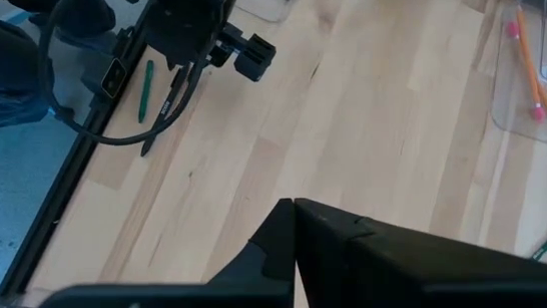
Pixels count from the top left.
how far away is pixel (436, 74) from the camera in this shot 53.3cm.
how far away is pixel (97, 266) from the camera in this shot 39.0cm.
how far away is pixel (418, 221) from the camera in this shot 48.2cm.
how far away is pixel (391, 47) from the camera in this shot 52.6cm.
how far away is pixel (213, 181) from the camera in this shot 43.6cm.
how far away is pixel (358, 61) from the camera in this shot 51.0cm.
